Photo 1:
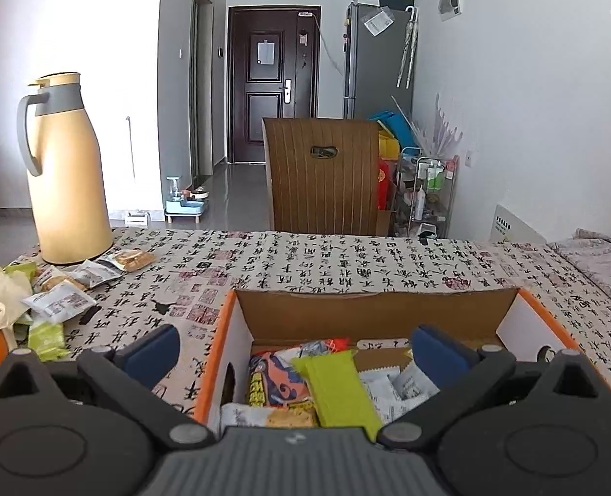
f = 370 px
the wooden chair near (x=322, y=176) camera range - 115.8 cm
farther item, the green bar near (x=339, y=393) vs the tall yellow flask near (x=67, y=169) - The tall yellow flask
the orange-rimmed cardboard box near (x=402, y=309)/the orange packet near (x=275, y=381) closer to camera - The orange packet
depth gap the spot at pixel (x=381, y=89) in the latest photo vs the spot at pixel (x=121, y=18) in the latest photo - 71.6 cm
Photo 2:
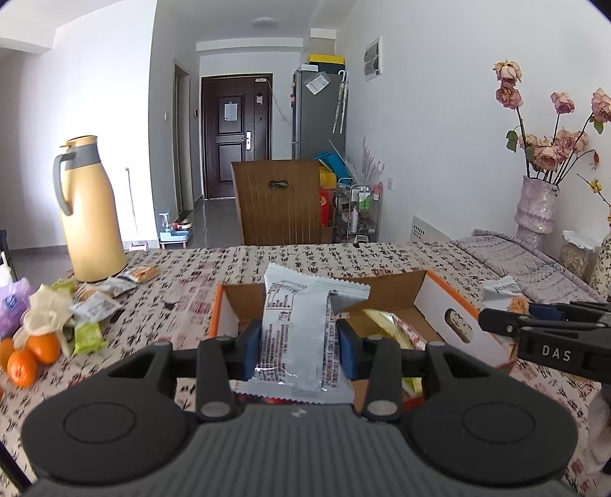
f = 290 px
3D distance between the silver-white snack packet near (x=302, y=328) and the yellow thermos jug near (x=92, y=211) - 55.7 cm
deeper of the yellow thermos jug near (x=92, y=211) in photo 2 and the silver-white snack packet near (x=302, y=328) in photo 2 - The yellow thermos jug
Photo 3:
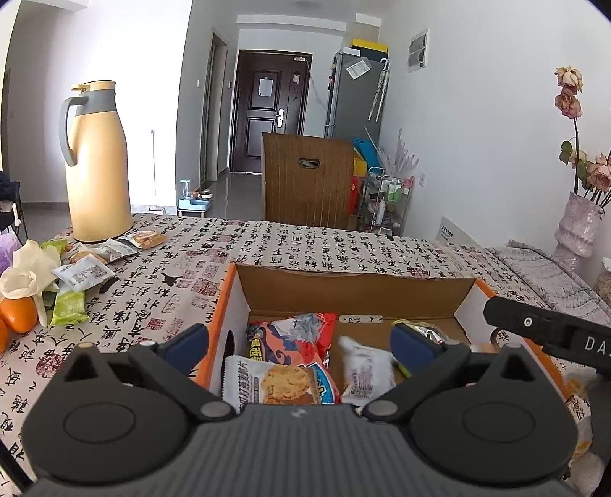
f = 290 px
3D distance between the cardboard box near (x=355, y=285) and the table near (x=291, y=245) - 22.7 cm
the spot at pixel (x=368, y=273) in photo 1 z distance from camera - 54.1 cm
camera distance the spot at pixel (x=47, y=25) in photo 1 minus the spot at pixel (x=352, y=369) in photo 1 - 173.1 cm
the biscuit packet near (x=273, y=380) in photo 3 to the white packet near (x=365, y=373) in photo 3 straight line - 8.4 cm
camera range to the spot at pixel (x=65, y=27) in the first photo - 202.3 cm
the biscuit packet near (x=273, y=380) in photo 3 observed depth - 20.3 cm
